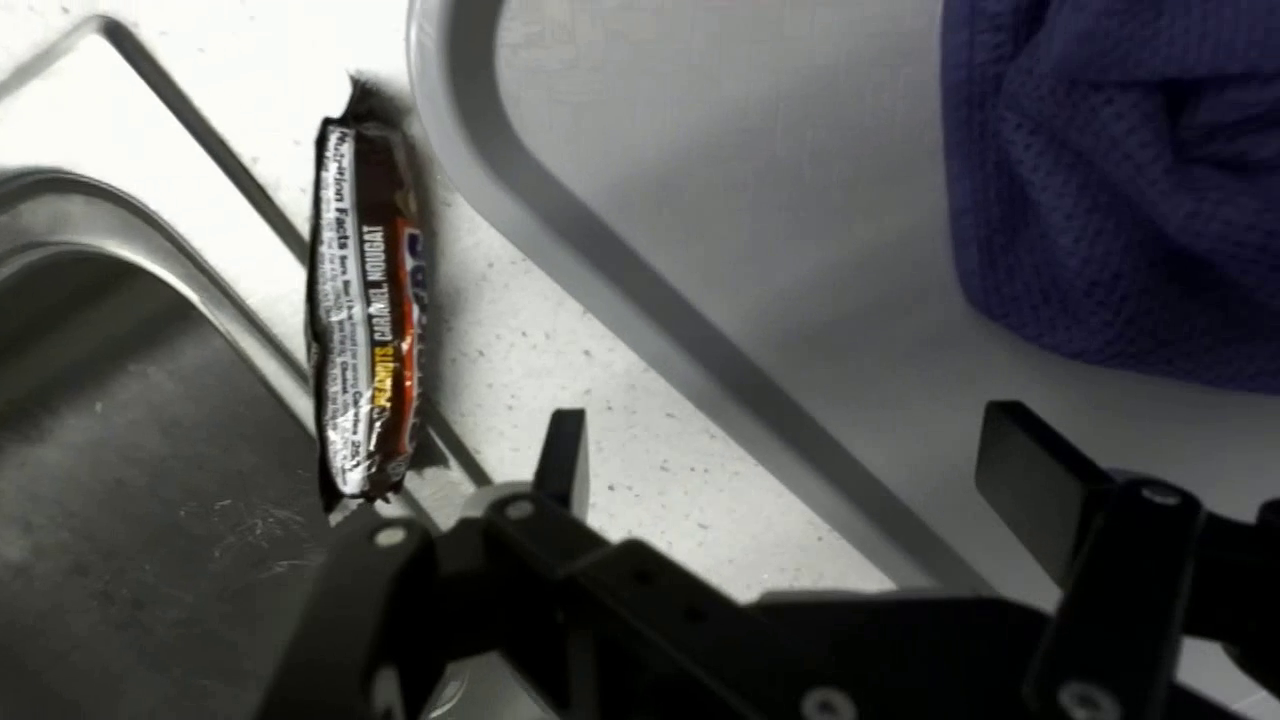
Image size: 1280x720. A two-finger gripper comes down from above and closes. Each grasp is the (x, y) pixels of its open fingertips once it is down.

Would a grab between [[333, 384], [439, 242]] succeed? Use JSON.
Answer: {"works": false, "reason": "finger_hits_object"}

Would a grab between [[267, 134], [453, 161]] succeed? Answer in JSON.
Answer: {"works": false, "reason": "off_balance"}

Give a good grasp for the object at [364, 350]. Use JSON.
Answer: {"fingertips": [[300, 309], [467, 323]]}

